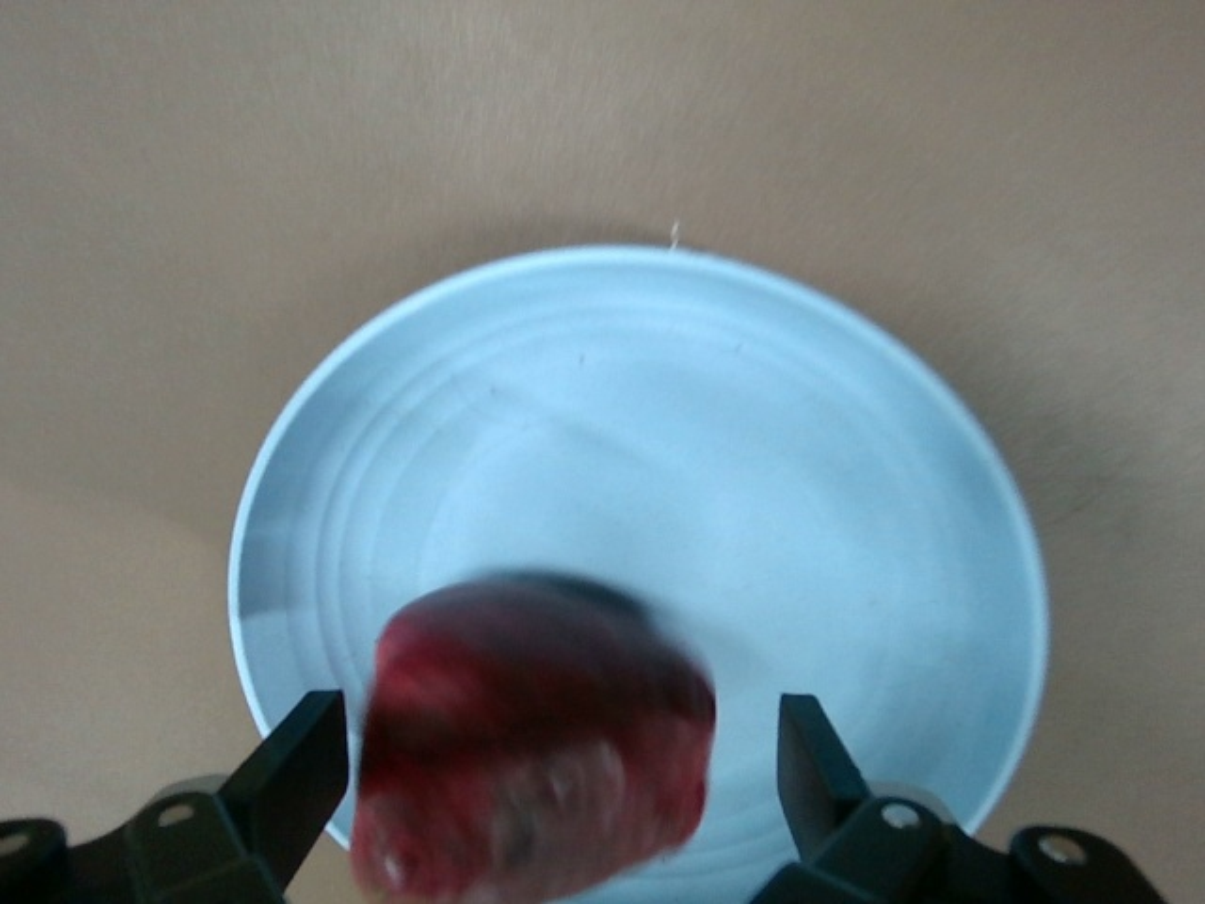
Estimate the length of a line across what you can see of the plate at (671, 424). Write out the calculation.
Physical span ≈ 19.0 cm
Edge pixels: (302, 386), (1015, 762)
Span in the image = √((1015 − 302)² + (762 − 386)²) = 806 px
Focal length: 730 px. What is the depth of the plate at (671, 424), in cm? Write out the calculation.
Depth = focal length × physical span ÷ span in the image = 730 × 19.0 ÷ 806 = 17.2 cm
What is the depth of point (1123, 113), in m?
0.156
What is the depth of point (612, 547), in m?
0.193
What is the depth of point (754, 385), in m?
0.173
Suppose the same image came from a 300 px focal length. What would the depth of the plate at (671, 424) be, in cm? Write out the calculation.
Depth = focal length × physical span ÷ span in the image = 300 × 19.0 ÷ 806 = 7.1 cm
